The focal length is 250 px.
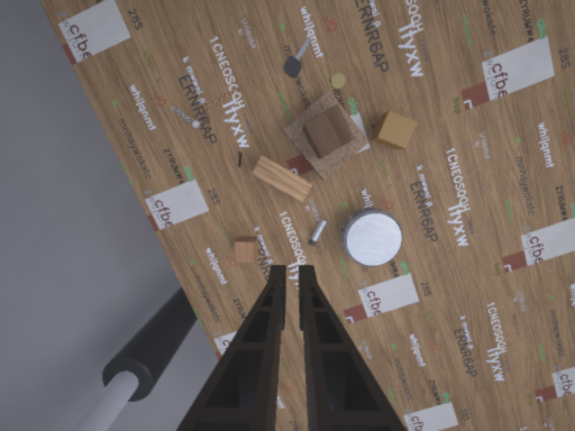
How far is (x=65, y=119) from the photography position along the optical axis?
0.665 meters

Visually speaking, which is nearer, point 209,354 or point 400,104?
point 400,104

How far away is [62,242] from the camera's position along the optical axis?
0.537m

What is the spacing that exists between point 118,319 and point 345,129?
0.675 m

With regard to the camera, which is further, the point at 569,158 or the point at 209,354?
the point at 209,354

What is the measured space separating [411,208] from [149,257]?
0.766 meters

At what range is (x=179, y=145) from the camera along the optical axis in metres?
0.366

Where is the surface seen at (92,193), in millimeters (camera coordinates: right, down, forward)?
(-526, -59, 662)

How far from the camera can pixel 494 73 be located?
0.337m

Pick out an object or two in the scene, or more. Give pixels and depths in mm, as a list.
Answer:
- cube [328,131]: 291 mm
- battery [317,232]: 375 mm
- box [306,147]: 339 mm
- can [371,237]: 349 mm
- block [282,177]: 333 mm

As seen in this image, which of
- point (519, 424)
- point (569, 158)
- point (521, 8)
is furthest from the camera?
point (519, 424)

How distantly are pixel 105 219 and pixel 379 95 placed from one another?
0.729 metres

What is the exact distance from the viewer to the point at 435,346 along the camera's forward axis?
1.370 feet

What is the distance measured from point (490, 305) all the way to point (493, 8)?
432 mm

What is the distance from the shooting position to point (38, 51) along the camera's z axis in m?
0.662

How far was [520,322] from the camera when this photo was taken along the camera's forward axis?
40.5 centimetres

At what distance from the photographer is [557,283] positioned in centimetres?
39.1

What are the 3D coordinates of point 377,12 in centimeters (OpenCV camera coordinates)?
(12.1, -27.0, 32.7)
